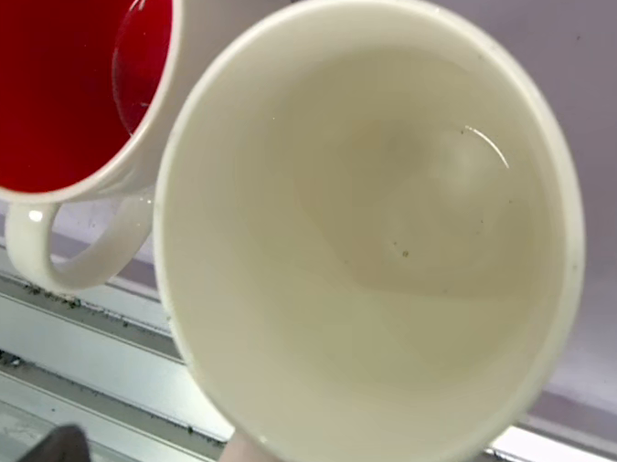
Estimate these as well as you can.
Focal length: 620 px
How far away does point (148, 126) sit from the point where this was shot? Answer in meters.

0.150 m, roughly.

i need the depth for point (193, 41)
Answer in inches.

It's roughly 5.8 in from the lens.

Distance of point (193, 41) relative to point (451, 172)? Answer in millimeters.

~91 mm

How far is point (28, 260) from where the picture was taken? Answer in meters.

0.190 m or so.

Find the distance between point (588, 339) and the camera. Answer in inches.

I'd estimate 7.6 in.

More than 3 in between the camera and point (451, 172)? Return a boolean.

True

